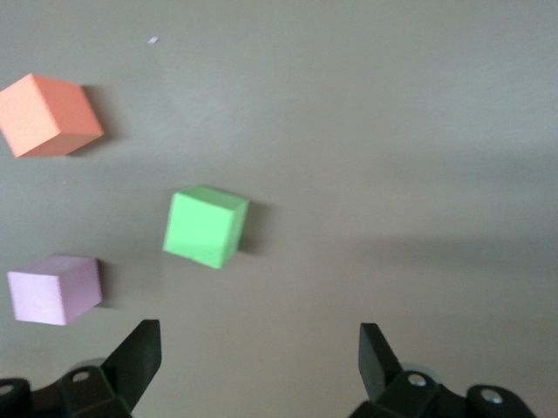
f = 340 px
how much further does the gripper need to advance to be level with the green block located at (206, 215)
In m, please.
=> 0.156
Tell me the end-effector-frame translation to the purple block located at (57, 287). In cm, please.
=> left by 23.4; down by 3.7; forward by 19.6
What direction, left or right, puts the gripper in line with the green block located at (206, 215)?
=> left
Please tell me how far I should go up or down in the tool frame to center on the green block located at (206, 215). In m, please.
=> up by 0.046
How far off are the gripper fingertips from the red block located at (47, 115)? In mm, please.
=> 303
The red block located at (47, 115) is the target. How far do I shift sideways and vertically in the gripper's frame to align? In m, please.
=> left by 0.211; up by 0.140
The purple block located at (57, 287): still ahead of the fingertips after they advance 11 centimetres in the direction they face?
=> yes
